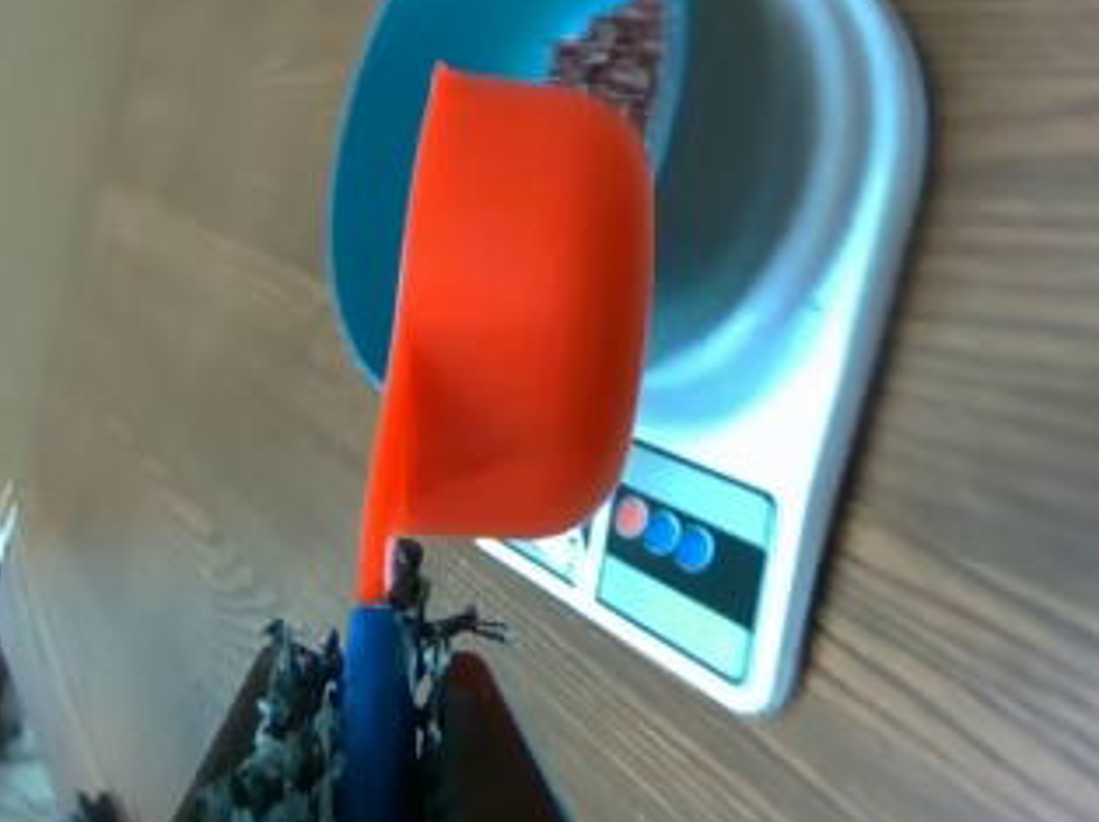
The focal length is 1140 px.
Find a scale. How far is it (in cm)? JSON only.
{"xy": [687, 564], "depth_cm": 33.4}
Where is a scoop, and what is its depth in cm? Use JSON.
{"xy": [516, 337], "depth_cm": 12.7}
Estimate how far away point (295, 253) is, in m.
0.657
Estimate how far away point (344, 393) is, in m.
0.572
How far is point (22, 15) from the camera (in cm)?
99.5
